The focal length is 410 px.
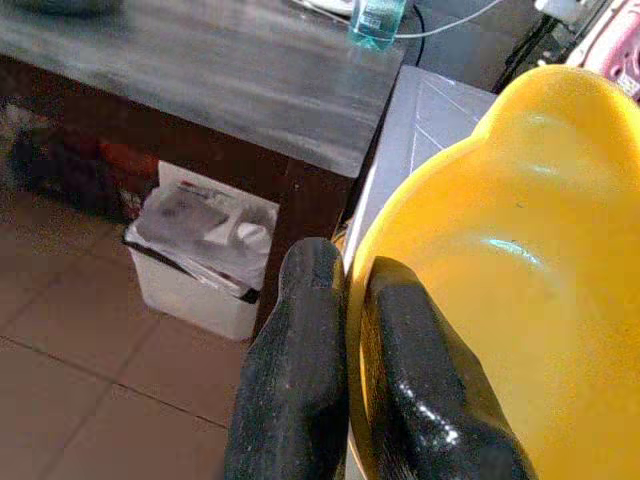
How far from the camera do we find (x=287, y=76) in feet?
1.389

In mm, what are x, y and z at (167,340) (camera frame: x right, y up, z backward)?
(-357, -240, -932)

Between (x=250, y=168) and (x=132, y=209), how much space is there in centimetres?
88.4

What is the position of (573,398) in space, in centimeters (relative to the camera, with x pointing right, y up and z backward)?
(8.4, -5.4, -13.4)

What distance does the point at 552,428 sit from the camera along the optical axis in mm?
134

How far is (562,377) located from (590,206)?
5.8cm

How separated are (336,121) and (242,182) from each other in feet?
0.341

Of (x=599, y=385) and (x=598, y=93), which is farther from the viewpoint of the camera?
(x=599, y=385)

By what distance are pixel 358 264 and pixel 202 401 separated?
2.888ft

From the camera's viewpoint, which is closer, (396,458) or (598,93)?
(396,458)

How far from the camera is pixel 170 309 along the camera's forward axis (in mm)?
964

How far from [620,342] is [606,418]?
0.081 feet

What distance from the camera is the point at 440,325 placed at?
0.068m

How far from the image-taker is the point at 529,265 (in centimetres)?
14.2

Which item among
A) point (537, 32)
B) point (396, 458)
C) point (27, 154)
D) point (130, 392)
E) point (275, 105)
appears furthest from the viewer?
point (27, 154)

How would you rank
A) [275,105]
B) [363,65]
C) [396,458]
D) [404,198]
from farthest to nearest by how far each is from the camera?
[363,65], [275,105], [404,198], [396,458]

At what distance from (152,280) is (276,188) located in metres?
0.640

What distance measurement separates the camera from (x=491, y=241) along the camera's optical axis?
5.58 inches

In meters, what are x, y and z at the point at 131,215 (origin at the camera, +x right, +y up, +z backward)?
(-0.533, 0.059, -1.129)

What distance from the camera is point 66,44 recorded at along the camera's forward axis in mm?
363

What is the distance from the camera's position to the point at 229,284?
2.619ft

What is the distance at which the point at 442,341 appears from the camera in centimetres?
6.5

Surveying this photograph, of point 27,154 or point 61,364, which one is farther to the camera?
point 27,154
